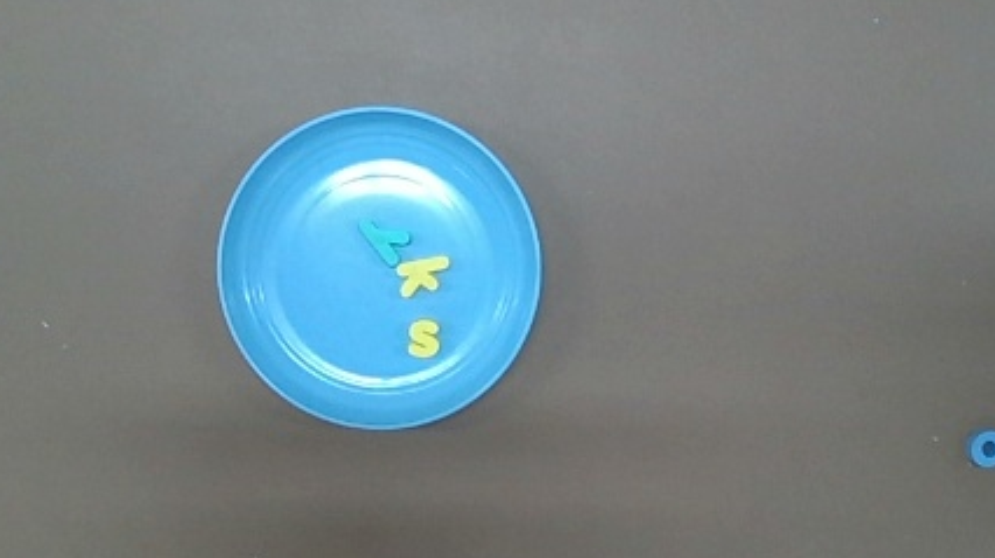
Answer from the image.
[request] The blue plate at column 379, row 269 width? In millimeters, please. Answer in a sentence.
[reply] Side to side, the width of the blue plate at column 379, row 269 is about 196 millimeters.
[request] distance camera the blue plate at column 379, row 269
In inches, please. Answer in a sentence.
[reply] The distance between the lens and the blue plate at column 379, row 269 is 22.4 inches.
